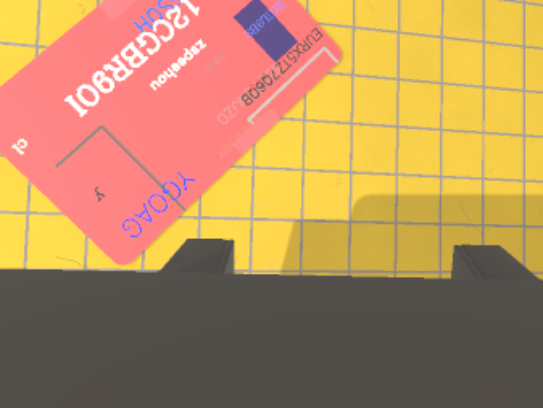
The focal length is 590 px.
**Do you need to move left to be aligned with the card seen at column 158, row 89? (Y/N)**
Y

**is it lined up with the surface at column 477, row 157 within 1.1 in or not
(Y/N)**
N

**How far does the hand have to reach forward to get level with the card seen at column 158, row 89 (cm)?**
3.9 cm

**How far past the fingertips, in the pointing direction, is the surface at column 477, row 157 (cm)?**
5.6 cm

